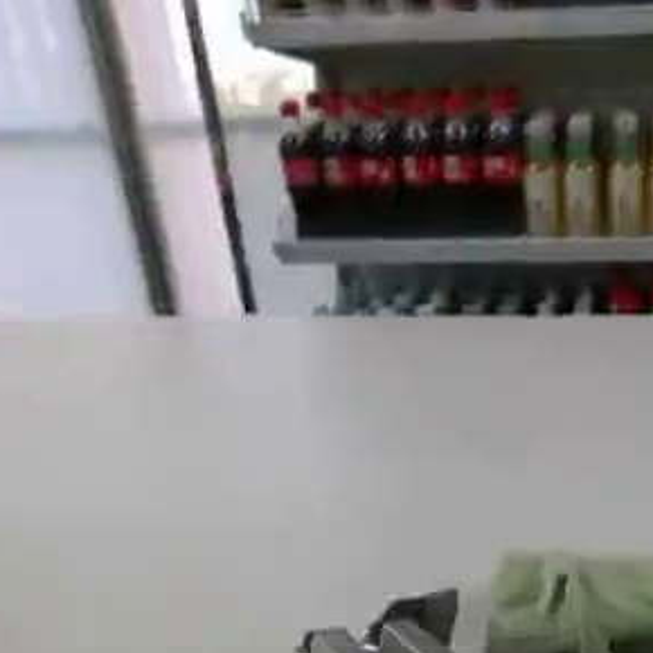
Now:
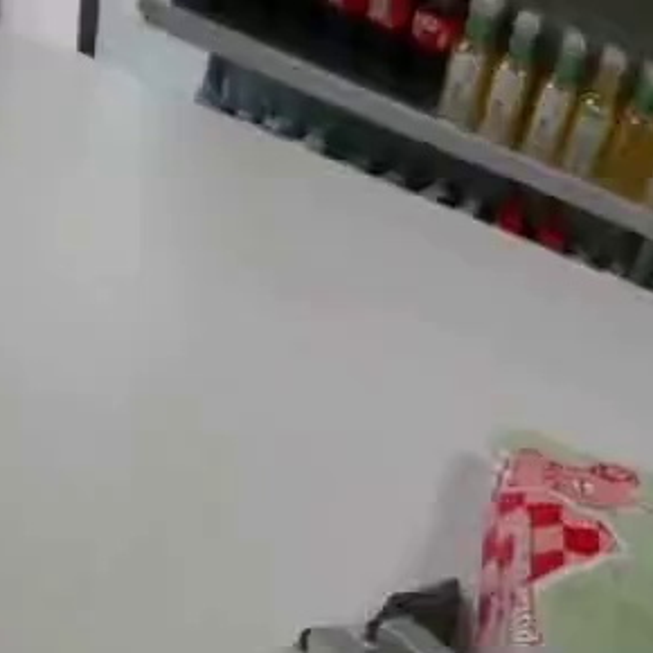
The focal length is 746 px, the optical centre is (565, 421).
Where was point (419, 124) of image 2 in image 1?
[517, 249]
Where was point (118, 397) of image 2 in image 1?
[375, 561]
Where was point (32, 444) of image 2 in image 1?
[332, 614]
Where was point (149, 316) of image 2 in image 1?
[373, 493]
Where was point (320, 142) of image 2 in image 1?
[442, 300]
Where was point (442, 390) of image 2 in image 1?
[614, 471]
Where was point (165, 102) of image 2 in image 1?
[323, 322]
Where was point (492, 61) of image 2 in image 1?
[559, 170]
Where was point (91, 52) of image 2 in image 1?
[251, 303]
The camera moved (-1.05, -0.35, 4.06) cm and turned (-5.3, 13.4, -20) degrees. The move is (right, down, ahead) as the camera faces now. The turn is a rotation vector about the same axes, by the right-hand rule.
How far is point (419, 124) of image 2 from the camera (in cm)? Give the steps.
Match in image 1: (517, 249)
Lens distortion: small
Without the rotation = (517, 249) rotated by (5.3, -13.4, 20) degrees = (415, 131)
Disparity in y = 131 - 124 = 7 px, too small to triangulate
Depth by eye: about 117.0 cm
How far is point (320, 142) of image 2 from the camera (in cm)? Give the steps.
Match in image 1: (442, 300)
Lens distortion: small
Without the rotation = (442, 300) rotated by (5.3, -13.4, 20) degrees = (318, 149)
Disparity in y = 149 - 142 = 7 px, too small to triangulate
Depth by eye: about 131.8 cm
